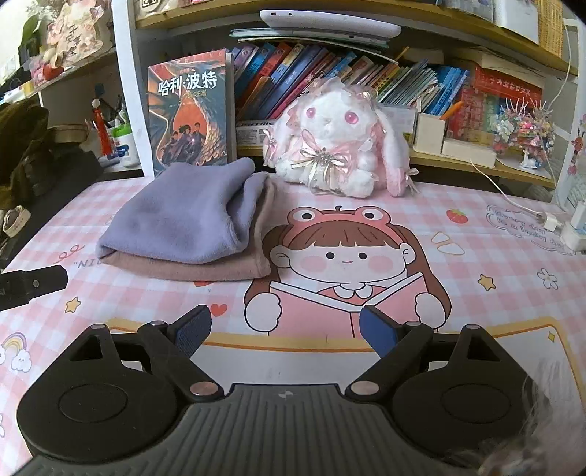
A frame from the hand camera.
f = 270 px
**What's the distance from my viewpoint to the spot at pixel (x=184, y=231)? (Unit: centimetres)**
27.3

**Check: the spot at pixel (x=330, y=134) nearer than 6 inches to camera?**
No

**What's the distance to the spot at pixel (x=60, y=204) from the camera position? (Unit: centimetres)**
44.3

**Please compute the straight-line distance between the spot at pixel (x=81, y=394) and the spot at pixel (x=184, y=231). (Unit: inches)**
9.5

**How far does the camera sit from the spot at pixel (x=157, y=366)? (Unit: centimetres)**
6.4

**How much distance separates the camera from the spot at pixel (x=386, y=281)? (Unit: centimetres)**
26.5

